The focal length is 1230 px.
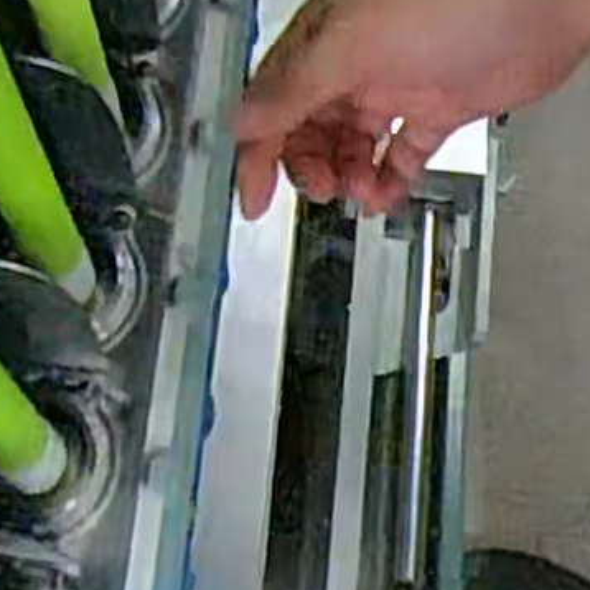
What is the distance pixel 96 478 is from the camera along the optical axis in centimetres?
46.7

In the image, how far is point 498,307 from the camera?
4.446ft

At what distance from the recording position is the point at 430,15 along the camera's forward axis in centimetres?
37.6

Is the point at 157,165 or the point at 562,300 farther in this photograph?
the point at 562,300

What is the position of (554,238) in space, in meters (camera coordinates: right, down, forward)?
(0.291, -0.064, 1.374)

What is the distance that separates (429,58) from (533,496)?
3.231 feet

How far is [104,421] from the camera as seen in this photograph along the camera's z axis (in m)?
0.47

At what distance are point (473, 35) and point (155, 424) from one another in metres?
0.20

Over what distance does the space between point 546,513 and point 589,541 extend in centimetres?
5.1

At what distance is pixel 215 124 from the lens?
1.745 ft

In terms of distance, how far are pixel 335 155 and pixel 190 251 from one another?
0.287ft

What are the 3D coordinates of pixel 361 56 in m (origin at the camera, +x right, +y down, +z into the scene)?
(0.021, -0.076, 0.386)

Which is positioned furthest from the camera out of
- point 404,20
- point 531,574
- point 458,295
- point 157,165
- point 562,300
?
point 562,300

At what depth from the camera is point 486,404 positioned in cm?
133.1

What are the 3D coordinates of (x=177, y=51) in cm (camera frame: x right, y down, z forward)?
(-5.2, -10.6, 53.1)

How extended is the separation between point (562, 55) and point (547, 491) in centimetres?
98.3

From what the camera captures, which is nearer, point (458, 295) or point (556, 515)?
point (458, 295)

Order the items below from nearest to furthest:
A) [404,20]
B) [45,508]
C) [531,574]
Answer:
[404,20], [45,508], [531,574]

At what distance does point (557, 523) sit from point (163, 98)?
90.1 cm

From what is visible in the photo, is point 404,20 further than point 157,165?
No

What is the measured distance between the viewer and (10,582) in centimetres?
44.6

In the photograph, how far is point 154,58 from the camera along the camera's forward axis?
0.53 m

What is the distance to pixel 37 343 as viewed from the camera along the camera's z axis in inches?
18.45
